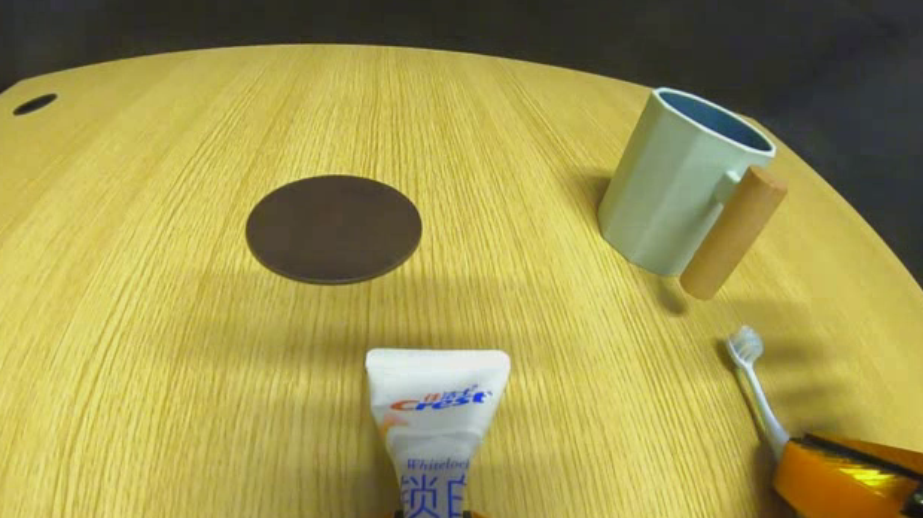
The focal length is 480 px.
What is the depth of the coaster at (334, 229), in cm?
25.1
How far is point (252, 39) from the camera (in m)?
0.450
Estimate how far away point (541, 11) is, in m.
0.446
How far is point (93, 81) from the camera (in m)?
0.373
